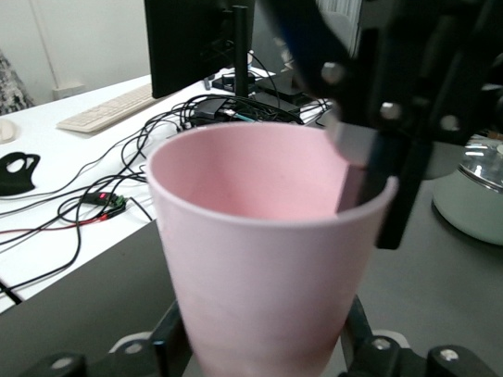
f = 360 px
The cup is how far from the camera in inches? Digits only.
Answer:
3.1
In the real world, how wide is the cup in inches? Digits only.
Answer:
2.3
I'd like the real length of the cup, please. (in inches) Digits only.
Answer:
3.5
